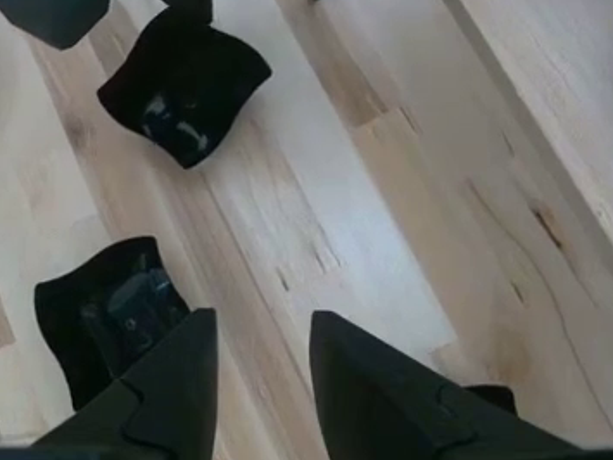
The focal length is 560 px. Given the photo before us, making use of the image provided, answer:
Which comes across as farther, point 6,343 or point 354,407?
point 6,343

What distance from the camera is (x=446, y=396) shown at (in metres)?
0.073

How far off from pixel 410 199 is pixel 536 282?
9.0 cm

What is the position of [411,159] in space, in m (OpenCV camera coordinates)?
(0.066, -0.045, 0.380)

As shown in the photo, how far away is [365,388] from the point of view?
7.9 centimetres

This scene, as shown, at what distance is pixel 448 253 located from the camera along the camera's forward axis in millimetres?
369

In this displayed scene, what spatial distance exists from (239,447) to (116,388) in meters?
0.298

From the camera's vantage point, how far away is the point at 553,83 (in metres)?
0.232

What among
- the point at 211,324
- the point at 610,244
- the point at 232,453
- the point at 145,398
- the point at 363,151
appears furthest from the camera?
the point at 363,151

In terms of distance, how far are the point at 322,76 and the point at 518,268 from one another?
0.579ft

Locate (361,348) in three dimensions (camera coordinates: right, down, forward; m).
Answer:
(0.008, 0.018, 0.089)

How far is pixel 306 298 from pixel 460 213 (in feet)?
0.365

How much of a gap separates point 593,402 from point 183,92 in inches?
12.32

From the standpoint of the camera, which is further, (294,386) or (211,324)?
(294,386)

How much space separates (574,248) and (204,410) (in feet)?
1.120

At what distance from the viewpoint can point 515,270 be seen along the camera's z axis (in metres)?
0.368

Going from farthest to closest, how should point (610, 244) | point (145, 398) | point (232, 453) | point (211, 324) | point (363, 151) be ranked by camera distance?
point (363, 151) > point (232, 453) > point (610, 244) > point (211, 324) > point (145, 398)

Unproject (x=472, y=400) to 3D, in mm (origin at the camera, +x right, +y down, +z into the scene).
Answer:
(20, 21, 73)

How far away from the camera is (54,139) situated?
37.7 centimetres

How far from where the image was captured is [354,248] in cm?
36.8

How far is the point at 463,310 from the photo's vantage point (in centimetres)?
36.2

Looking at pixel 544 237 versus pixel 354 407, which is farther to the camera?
pixel 544 237

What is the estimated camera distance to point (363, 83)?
38.9cm
